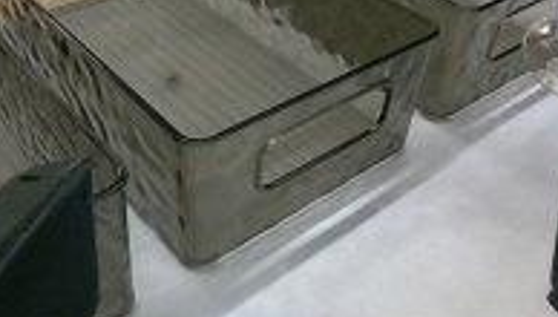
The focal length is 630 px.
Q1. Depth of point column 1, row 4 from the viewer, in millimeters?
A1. Point column 1, row 4 has a depth from the camera of 342 millimeters.

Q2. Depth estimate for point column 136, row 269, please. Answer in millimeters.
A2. In this image, the depth of point column 136, row 269 is roughly 280 millimeters.

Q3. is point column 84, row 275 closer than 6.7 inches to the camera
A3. yes

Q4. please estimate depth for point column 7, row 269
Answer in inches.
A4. From the viewpoint of this photo, point column 7, row 269 is 2.7 inches away.

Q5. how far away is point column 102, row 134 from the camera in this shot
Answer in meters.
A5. From the lens, point column 102, row 134 is about 0.297 meters away.

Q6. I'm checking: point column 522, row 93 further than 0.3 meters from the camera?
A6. yes

